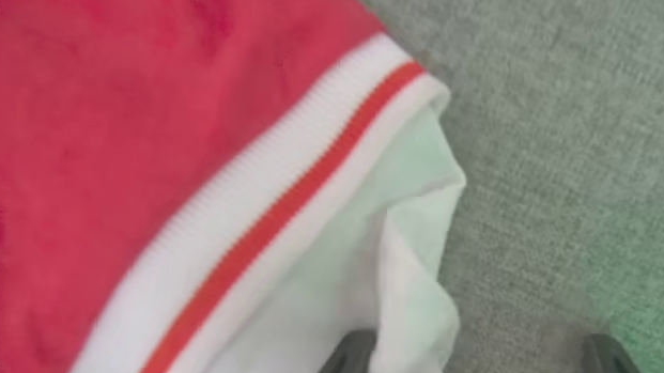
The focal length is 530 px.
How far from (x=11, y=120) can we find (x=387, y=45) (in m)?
0.076

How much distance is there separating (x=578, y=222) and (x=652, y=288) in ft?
0.072

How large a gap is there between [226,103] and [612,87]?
8.0cm

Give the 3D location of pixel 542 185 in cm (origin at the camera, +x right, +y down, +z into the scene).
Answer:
(4.4, -0.1, 10.8)

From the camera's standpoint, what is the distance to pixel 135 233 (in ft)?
0.374

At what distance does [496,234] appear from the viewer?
10.9 centimetres

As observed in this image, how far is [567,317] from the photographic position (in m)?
0.104

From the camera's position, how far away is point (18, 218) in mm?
121

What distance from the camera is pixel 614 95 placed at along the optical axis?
106mm

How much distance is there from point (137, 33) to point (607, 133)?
0.323 feet

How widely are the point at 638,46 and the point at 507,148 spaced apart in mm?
36

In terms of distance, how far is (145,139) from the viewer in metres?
0.117

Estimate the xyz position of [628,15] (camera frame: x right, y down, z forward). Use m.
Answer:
(0.062, -0.038, 0.106)

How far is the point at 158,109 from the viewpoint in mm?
118

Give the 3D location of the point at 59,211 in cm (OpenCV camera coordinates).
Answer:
(-5.2, 0.5, 11.8)

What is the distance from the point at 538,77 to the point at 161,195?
0.080 m

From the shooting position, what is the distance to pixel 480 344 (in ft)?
0.353

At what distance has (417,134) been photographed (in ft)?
0.354
